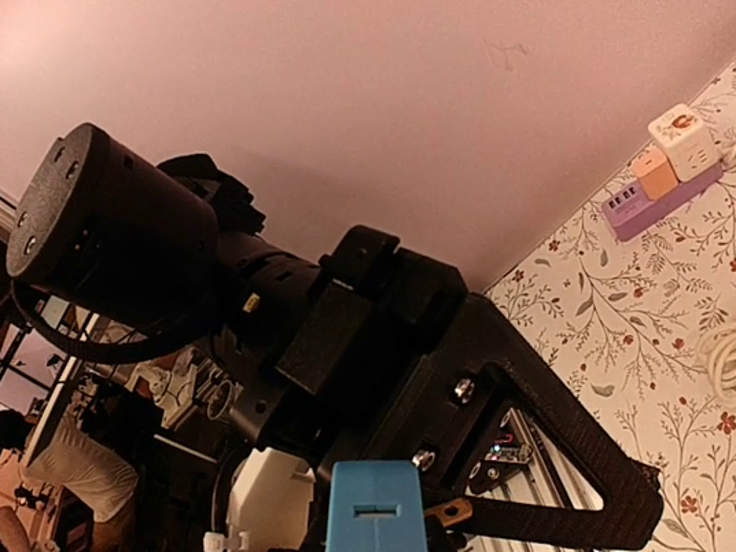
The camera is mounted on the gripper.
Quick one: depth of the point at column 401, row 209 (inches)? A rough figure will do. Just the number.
24
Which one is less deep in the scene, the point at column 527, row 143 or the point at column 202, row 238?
point at column 202, row 238
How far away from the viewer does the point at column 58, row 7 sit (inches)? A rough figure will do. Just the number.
16
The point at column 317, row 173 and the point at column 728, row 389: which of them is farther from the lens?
point at column 317, row 173
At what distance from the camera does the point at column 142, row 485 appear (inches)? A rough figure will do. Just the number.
90
